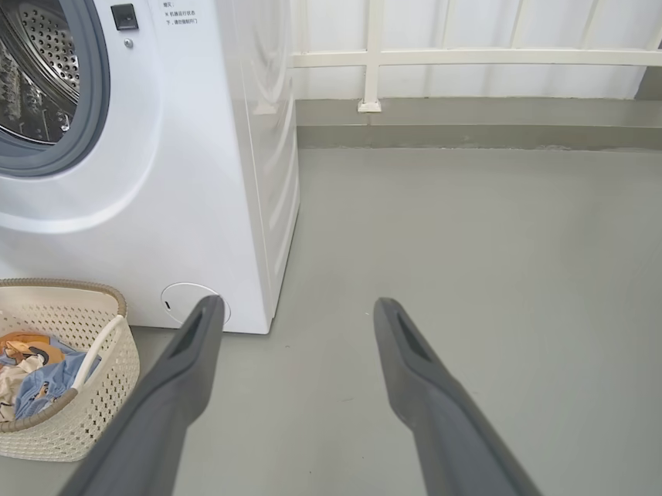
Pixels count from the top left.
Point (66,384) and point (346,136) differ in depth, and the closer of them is point (66,384).
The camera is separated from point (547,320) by 654mm.
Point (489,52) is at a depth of 1097mm.
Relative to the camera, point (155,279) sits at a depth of 528mm.
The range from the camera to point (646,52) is 1084mm.
